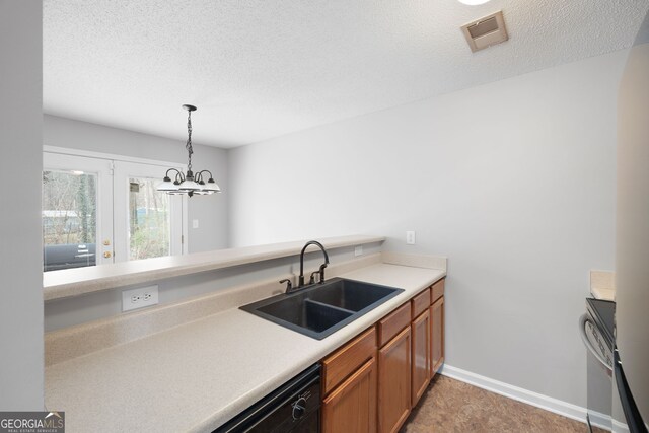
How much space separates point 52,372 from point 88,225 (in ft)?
9.76

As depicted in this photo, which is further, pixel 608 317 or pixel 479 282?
pixel 479 282

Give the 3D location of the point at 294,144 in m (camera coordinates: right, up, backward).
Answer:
(-0.39, 0.93, -3.58)

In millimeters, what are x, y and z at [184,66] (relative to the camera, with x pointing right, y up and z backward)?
(-1003, 1072, -1977)

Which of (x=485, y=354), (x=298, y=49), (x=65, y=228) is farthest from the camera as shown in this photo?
(x=65, y=228)

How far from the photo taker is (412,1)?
1361 millimetres

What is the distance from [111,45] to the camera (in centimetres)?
171

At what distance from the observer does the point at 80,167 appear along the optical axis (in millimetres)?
3102

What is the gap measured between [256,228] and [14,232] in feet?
12.2

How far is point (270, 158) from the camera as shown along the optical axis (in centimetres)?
389

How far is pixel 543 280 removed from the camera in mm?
1997

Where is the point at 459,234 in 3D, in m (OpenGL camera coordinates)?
(1.14, -0.15, -2.34)

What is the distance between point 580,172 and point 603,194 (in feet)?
0.61

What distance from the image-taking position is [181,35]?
1.64 m

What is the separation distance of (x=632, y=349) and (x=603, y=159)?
175 cm

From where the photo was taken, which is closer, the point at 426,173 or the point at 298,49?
the point at 298,49

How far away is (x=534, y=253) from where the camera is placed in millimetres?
2023

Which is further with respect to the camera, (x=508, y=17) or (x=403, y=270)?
(x=403, y=270)

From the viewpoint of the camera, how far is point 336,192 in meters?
3.16

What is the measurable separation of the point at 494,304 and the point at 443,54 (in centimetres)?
188

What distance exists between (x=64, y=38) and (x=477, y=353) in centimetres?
356

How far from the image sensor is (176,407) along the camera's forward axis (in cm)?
73

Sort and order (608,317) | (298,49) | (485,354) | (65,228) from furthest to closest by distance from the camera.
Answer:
(65,228), (485,354), (298,49), (608,317)
